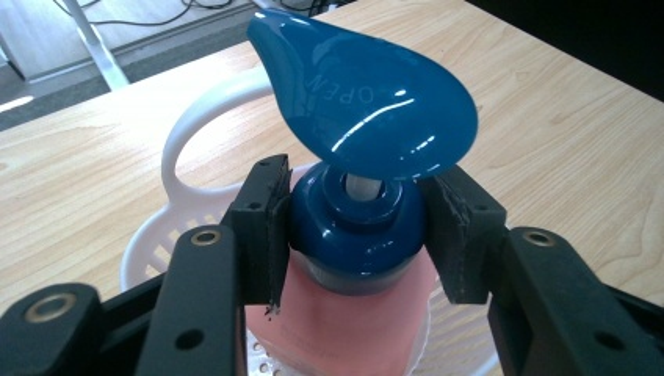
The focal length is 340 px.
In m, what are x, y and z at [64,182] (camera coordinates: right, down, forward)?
(-0.197, -0.004, 0.249)

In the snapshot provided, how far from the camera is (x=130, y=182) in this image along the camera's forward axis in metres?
0.251

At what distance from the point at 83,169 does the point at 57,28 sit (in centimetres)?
166.7

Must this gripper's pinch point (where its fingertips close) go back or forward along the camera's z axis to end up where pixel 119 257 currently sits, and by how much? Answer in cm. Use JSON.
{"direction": "forward", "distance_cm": 10.6}

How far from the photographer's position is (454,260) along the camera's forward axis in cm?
8.2

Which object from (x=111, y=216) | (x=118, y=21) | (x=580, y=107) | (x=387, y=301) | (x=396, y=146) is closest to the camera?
(x=396, y=146)

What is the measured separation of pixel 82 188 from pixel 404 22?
0.361m

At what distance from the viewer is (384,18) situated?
0.398 m

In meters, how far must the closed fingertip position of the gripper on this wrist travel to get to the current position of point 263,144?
0.182

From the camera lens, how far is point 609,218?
0.247 metres

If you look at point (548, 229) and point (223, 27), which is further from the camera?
point (223, 27)

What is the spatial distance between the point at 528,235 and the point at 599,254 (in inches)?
8.35

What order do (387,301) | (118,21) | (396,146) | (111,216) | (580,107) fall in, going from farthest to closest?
(118,21), (580,107), (111,216), (387,301), (396,146)

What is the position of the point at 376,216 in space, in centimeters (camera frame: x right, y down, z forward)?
(1.1, 0.7, 8.1)

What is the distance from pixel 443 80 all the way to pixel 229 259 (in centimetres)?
5.5

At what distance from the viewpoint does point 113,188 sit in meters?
0.247

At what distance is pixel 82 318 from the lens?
0.054m

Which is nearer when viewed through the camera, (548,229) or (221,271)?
(221,271)

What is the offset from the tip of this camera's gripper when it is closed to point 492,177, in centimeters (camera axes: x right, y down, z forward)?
(11.5, -1.0, 15.3)

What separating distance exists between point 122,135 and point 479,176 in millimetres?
290

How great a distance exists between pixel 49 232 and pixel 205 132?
12.7cm

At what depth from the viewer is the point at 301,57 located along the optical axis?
6.7 cm

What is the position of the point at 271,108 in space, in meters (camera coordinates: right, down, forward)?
(-0.054, -0.070, 0.302)

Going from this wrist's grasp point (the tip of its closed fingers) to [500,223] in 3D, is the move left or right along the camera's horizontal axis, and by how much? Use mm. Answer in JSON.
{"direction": "right", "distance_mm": 28}

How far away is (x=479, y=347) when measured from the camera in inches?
7.60

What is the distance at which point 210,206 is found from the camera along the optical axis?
133 millimetres

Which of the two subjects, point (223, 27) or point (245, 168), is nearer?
point (245, 168)
